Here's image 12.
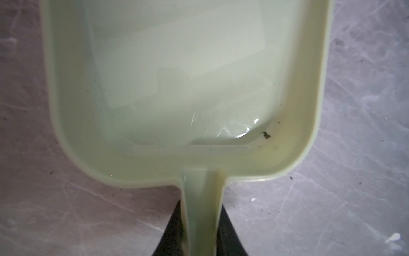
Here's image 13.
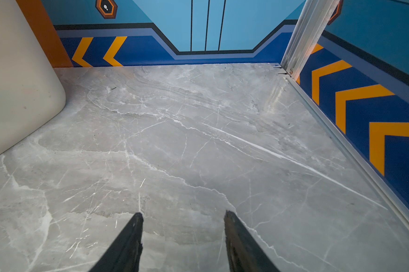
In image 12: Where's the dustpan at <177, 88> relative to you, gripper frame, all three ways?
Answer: 1 cm left, 7 cm up, 2 cm forward.
